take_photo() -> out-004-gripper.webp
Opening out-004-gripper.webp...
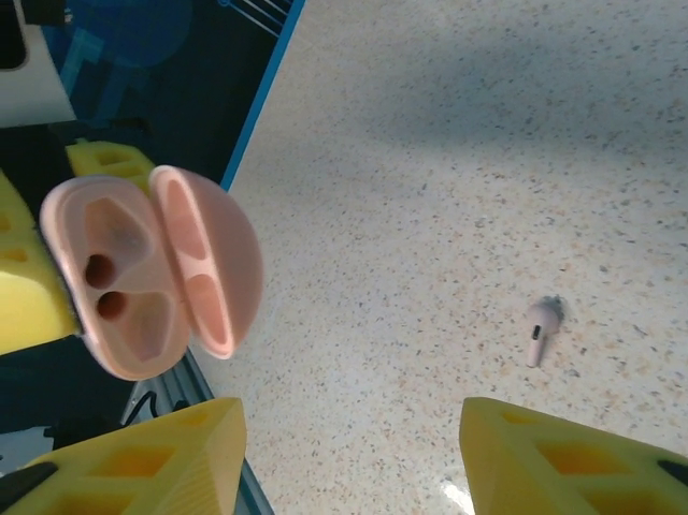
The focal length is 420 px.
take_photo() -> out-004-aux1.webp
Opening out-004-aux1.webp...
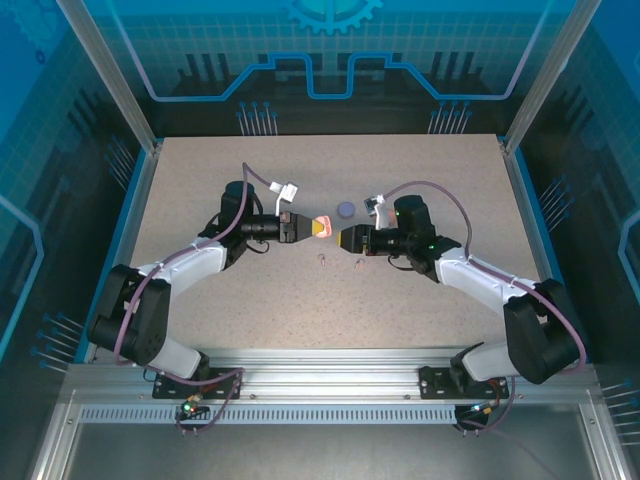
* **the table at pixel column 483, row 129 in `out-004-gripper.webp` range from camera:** 11.5 in
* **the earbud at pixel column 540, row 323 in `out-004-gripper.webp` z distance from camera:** 8.4 in
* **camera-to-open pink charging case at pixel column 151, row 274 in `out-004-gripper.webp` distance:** 3.7 in
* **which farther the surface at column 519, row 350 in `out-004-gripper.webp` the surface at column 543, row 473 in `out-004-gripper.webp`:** the surface at column 519, row 350 in `out-004-gripper.webp`
